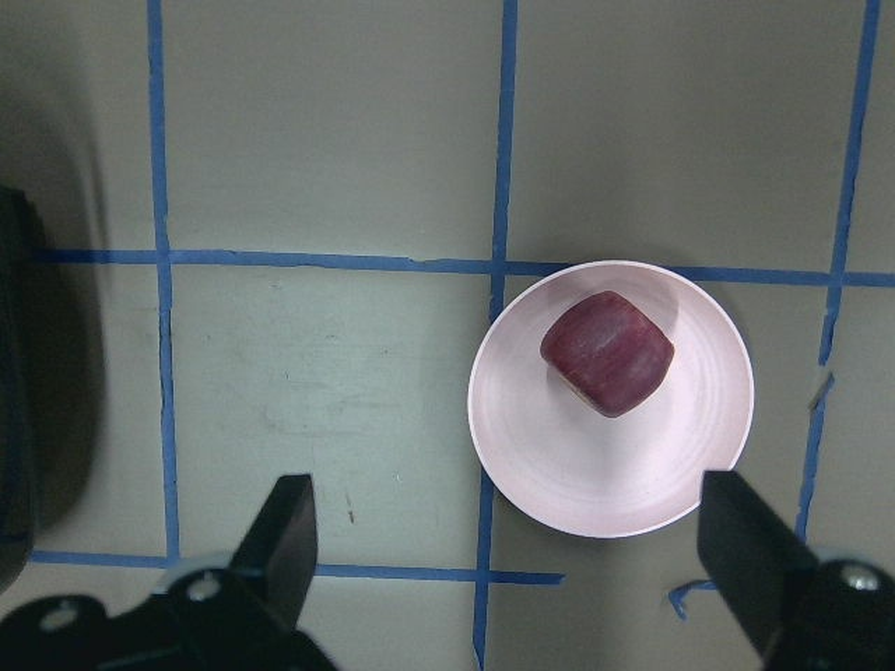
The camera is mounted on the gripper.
**To get my fingers lined up with the dark red apple, which way and how far do I move sideways?**
right 7cm

**Is the wide pale pink plate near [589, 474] beyond where the jaws end up after a 16cm advance along their pointing direction? Write 1 for yes and 0 for no.**
1

**Find the left/right offset of the wide pale pink plate relative to the tips of the gripper.**
right 8cm

**The dark red apple is how far from the camera?**
around 40cm

